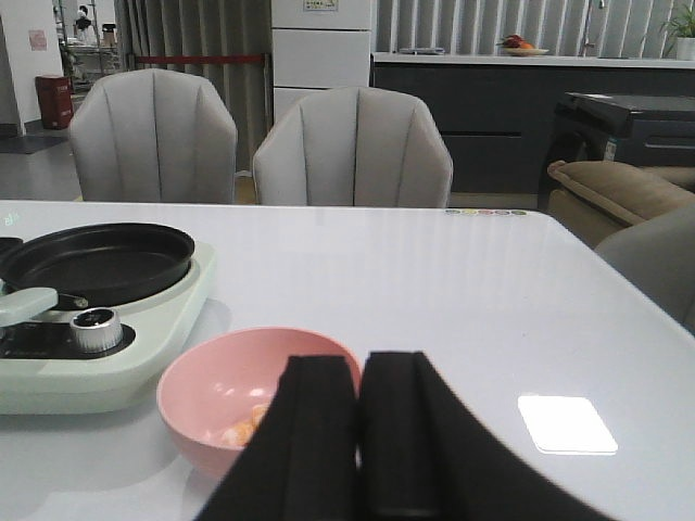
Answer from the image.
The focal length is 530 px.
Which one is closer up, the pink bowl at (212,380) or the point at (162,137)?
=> the pink bowl at (212,380)
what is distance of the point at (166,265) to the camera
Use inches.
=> approximately 20.5 inches
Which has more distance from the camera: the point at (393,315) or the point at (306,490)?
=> the point at (393,315)
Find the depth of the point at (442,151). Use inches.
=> approximately 48.3 inches
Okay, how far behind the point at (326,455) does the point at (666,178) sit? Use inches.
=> approximately 56.4 inches
